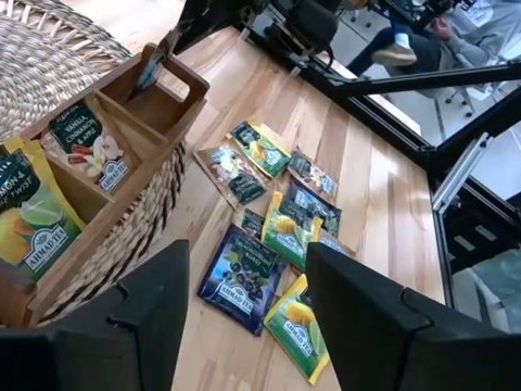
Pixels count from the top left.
If the camera were level and pointing due south, would the vanilla-apple sachet at pixel <86, 141> be toward the east or west? Answer: East
If rows were numbered upward starting from the bottom edge, which of the lemon tea sachet at pixel <11, 206> or the vanilla-apple sachet at pixel <86, 141> would be in a higher-numbered row? Answer: The vanilla-apple sachet
Suppose the gripper picks items starting from the bottom of the frame and working up. Which of the lemon tea sachet at pixel <11, 206> or the vanilla-apple sachet at pixel <86, 141> does it pick second? Answer: The vanilla-apple sachet
Which side of the lemon tea sachet at pixel <11, 206> would you tap to send it away from the middle of the picture, left or right? Answer: Right
